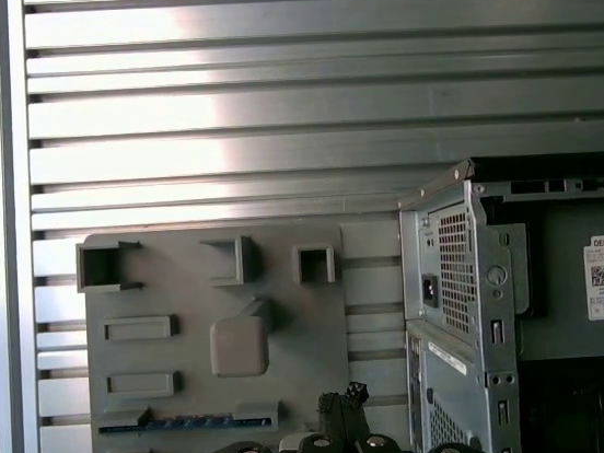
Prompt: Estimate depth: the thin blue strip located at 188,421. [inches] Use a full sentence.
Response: The thin blue strip located at 188,421 has a depth from the camera of 13.6 in.

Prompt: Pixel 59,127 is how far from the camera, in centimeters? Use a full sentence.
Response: Measured from the camera, pixel 59,127 is 38.2 cm away.

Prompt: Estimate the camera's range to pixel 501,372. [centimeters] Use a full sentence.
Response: The depth of pixel 501,372 is 19.8 cm.

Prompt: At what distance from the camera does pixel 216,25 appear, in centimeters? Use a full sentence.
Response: Along the camera's viewing axis, pixel 216,25 is 38.5 cm out.

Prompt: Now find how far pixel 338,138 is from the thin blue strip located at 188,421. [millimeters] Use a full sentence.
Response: A string stretched from the thin blue strip located at 188,421 to pixel 338,138 would measure 267 mm.

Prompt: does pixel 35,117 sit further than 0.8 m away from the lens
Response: Nope.

